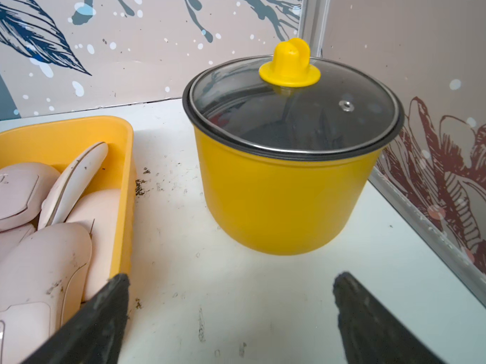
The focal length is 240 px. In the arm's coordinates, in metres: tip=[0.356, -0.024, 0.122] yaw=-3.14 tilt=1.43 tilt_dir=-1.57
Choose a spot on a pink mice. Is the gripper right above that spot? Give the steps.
Pink mice: pixel (0, 196)
Where the gripper would land: below the image
Error right in the image ≈ -0.202 m
Error up in the image ≈ 0.095 m
Image right, in the arm's axes = (cos(yaw), sin(yaw)) = (cos(-3.14), sin(-3.14)) = (-1.000, -0.002)
Image up, in the arm's axes = (-sin(yaw), cos(yaw)) = (0.002, -1.000)
Move = error right × image right + error up × image up = -0.202 × (-1.000, -0.002) + 0.095 × (0.002, -1.000) = (0.202, -0.095) m
Goal = tip + move = (0.356, -0.024) + (0.202, -0.095) = (0.558, -0.119) m
Distance to move = √(0.202² + (-0.095)²) = 0.223 m
Lined up (within 0.02 m)? 0.223 ≥ 0.02, so no
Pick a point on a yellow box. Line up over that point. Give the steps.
Yellow box: pixel (41, 133)
Where the gripper would land: below the image
Error right in the image ≈ -0.224 m
Error up in the image ≈ 0.185 m
Image right, in the arm's axes = (cos(yaw), sin(yaw)) = (cos(-3.14), sin(-3.14)) = (-1.000, -0.002)
Image up, in the arm's axes = (-sin(yaw), cos(yaw)) = (0.002, -1.000)
Move = error right × image right + error up × image up = -0.224 × (-1.000, -0.002) + 0.185 × (0.002, -1.000) = (0.224, -0.185) m
Goal = tip + move = (0.356, -0.024) + (0.224, -0.185) = (0.580, -0.209) m
Distance to move = √(0.224² + (-0.185)²) = 0.291 m
Lined up before moving (within 0.02 m)? 0.291 ≥ 0.02, so no
